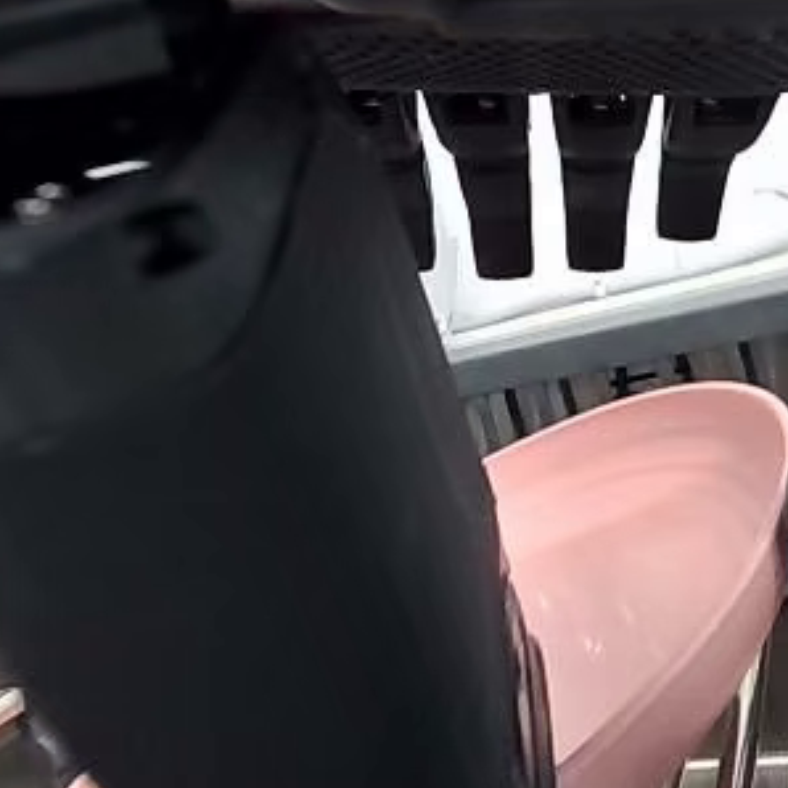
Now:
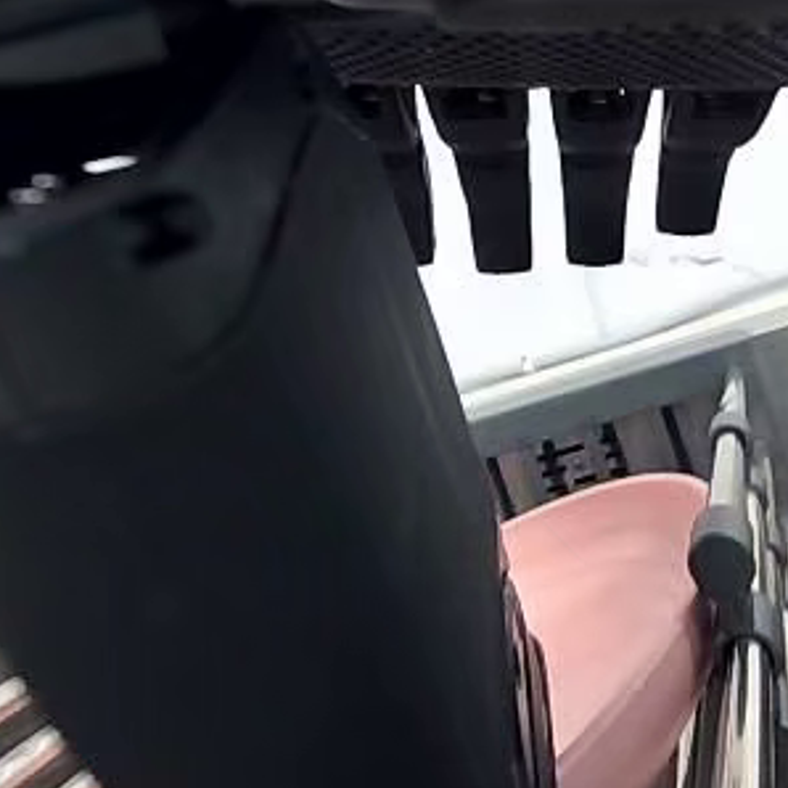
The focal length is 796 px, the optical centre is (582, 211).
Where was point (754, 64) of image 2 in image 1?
on the gripper
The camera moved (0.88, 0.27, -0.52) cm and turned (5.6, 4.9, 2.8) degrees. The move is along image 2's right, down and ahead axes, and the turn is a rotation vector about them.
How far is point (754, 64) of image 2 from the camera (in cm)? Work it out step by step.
Match in image 1: it moves with the camera, so can't triangulate
Depth ≈ 8.0 cm
